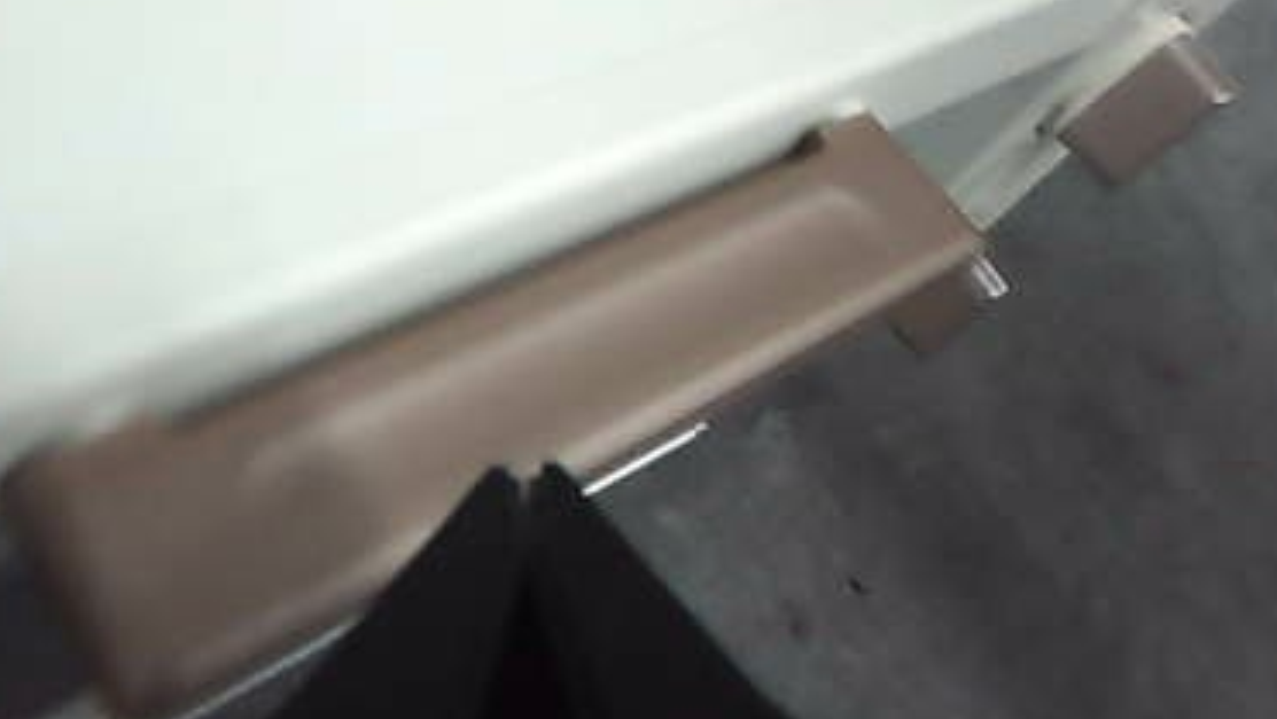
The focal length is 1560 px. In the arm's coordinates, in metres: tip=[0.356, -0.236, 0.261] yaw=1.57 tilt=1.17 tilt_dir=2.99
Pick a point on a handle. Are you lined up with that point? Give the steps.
Handle: at (507, 390)
Where the gripper would land if it went straight down: (441, 663)
Gap right in the image: about 0.010 m
Gap up in the image: about 0.039 m
Image right, in the arm's axes = (cos(yaw), sin(yaw)) = (cos(1.57), sin(1.57)) = (0.001, 1.000)
Image up, in the arm's axes = (-sin(yaw), cos(yaw)) = (-1.000, 0.001)
Move = gap right * image right + gap up * image up = 0.010 * (0.001, 1.000) + 0.039 * (-1.000, 0.001) = (-0.039, 0.010) m
New position = tip + move = (0.356, -0.236) + (-0.039, 0.010) = (0.317, -0.226) m
Distance to move = sqrt((-0.039)^2 + 0.010^2) = 0.040 m
Lined up (within 0.02 m)? 0.040 >= 0.02, so no
